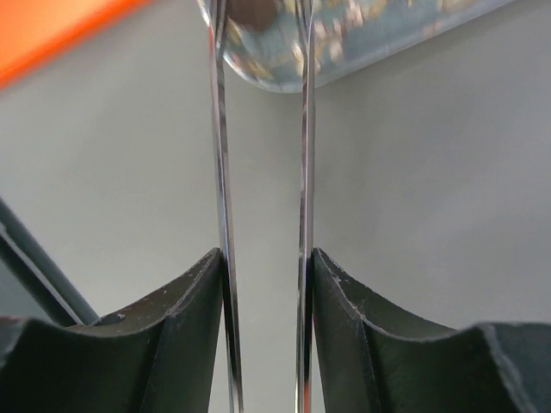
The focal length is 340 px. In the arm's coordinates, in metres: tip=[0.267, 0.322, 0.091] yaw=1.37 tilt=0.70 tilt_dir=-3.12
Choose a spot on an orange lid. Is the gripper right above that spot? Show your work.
Orange lid: at (37, 27)
Spot straight below the gripper: (288, 218)
Gap right in the image ≈ -0.173 m
Gap up in the image ≈ 0.123 m
Image right, in the arm's axes = (cos(yaw), sin(yaw)) = (cos(1.37), sin(1.37)) = (0.199, 0.980)
Image up, in the arm's axes = (-sin(yaw), cos(yaw)) = (-0.980, 0.199)
Move = gap right × image right + gap up × image up = -0.173 × (0.199, 0.980) + 0.123 × (-0.980, 0.199) = (-0.155, -0.145) m
New position = tip + move = (0.267, 0.322) + (-0.155, -0.145) = (0.112, 0.177) m
Distance to move = √((-0.155)² + (-0.145)²) = 0.212 m
Lined up (within 0.02 m)? 0.212 ≥ 0.02, so no
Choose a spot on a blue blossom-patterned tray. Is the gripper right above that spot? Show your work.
Blue blossom-patterned tray: at (358, 32)
Spot straight below the gripper: (288, 218)
Gap right in the image ≈ 0.038 m
Gap up in the image ≈ 0.110 m
Image right, in the arm's axes = (cos(yaw), sin(yaw)) = (cos(1.37), sin(1.37)) = (0.199, 0.980)
Image up, in the arm's axes = (-sin(yaw), cos(yaw)) = (-0.980, 0.199)
Move = gap right × image right + gap up × image up = 0.038 × (0.199, 0.980) + 0.110 × (-0.980, 0.199) = (-0.100, 0.059) m
New position = tip + move = (0.267, 0.322) + (-0.100, 0.059) = (0.167, 0.381) m
Distance to move = √((-0.100)² + 0.059²) = 0.116 m
Lined up (within 0.02 m)? 0.116 ≥ 0.02, so no
